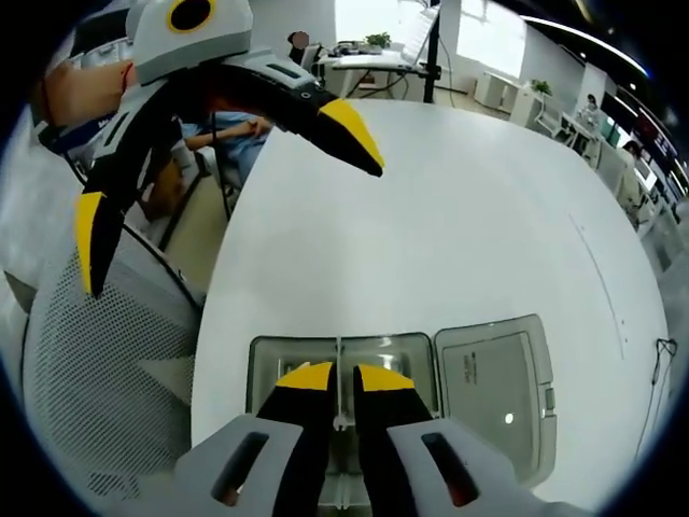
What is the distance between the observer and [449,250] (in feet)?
0.723

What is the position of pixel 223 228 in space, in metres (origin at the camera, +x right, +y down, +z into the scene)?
(-0.737, -0.209, 1.228)

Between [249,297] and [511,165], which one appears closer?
[249,297]

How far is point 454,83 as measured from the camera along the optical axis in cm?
310.3

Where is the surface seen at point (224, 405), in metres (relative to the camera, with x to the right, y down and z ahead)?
(-0.100, 0.117, 0.141)

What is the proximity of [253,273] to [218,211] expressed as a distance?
138.6cm

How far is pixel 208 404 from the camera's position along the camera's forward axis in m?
0.140

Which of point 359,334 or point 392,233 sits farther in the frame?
point 392,233

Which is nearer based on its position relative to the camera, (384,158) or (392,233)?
(392,233)

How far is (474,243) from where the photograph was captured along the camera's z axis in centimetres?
22.4

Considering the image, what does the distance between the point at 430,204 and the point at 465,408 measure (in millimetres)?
224

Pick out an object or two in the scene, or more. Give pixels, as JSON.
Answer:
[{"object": "clear divider", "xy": [339, 351]}]

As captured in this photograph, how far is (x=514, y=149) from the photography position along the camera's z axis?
0.378 m

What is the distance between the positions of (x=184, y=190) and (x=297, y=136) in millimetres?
1513

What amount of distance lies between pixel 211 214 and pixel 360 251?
4.756 feet

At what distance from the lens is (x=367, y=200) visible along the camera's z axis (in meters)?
0.262

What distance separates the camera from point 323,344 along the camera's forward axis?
0.435 feet

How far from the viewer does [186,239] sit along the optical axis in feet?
3.963
